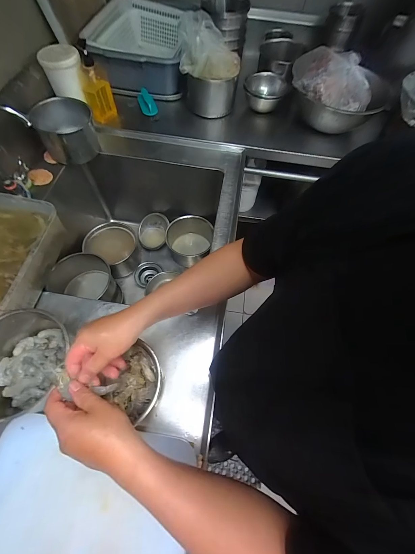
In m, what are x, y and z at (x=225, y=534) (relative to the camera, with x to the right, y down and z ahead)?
(0.019, 0.272, 0.254)

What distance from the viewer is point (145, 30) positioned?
3.368 ft

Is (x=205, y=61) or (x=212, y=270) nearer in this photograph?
(x=212, y=270)

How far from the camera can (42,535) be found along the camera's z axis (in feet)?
1.201

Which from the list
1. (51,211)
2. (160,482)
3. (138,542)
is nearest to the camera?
(160,482)

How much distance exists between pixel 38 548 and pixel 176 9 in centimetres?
164.5

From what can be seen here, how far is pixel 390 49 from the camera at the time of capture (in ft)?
2.589

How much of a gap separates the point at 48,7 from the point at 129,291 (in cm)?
94.8

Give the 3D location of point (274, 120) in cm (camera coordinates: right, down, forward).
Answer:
(26.4, -61.7, 94.6)

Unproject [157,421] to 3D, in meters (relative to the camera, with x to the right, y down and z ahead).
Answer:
(-0.099, 0.283, 0.471)

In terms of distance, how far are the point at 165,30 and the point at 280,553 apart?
62.24 inches

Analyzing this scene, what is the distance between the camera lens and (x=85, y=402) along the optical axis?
31.0 cm

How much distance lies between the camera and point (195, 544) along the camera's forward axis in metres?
0.255

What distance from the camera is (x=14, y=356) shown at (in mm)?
484

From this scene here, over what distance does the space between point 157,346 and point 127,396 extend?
134mm

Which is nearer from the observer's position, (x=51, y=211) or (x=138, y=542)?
(x=138, y=542)

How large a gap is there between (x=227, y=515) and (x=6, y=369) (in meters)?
0.469

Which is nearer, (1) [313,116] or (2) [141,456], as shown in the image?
(2) [141,456]

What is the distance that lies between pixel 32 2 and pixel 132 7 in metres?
0.442

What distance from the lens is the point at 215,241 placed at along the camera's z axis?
2.190ft

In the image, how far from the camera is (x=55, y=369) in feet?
1.094

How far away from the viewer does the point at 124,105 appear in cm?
89.0

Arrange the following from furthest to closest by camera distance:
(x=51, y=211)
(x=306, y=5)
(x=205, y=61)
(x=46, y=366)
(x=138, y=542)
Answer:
(x=306, y=5) > (x=205, y=61) > (x=51, y=211) > (x=138, y=542) > (x=46, y=366)
